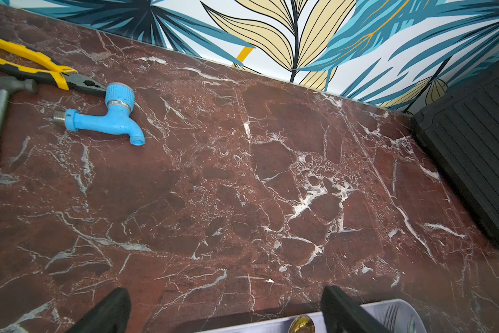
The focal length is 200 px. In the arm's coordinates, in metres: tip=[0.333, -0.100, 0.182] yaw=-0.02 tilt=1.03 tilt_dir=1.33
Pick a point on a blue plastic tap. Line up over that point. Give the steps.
Blue plastic tap: at (105, 118)
Spot straight below the gripper: (175, 301)
Error right in the image ≈ -0.122 m
Error up in the image ≈ 0.205 m
Image right, in the arm's axes = (cos(yaw), sin(yaw)) = (cos(-0.02), sin(-0.02)) = (1.000, -0.020)
Image up, in the arm's axes = (-sin(yaw), cos(yaw)) = (0.020, 1.000)
Move = error right × image right + error up × image up = -0.122 × (1.000, -0.020) + 0.205 × (0.020, 1.000) = (-0.118, 0.207) m
Target = tip + move = (0.333, -0.100) + (-0.118, 0.207) = (0.215, 0.107) m
Distance to move = √((-0.118)² + 0.207²) = 0.238 m
Lined up before the move (within 0.02 m)? 0.238 ≥ 0.02, so no
